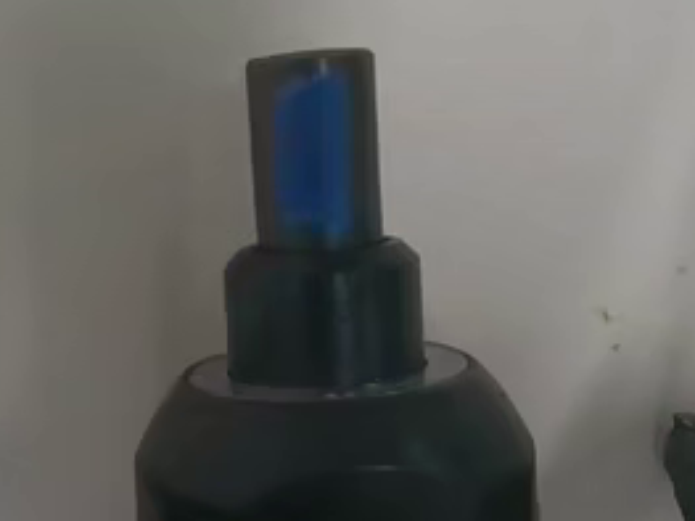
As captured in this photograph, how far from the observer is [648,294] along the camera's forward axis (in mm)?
107

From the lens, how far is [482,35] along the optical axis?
0.335ft

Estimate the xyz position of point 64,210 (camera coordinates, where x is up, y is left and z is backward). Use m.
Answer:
(0.005, 0.027, -0.098)

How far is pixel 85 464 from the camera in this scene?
99 millimetres

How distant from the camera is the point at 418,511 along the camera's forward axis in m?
0.08

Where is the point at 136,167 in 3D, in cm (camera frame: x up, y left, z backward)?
(0.9, 2.0, -9.8)

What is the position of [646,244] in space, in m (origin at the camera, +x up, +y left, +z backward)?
(0.001, -0.029, -0.107)

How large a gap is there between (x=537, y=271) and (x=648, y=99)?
0.02 meters

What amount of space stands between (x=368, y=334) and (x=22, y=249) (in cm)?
3.7

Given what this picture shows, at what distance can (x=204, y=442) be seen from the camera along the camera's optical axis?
80 millimetres

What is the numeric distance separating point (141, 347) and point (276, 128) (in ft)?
0.10

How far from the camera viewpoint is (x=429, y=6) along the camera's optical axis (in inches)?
3.97

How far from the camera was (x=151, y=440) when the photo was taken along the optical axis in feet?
0.28

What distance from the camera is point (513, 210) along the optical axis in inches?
4.11

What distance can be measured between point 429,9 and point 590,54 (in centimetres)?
1.6

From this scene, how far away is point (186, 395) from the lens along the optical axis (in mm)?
84

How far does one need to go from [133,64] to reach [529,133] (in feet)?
0.12
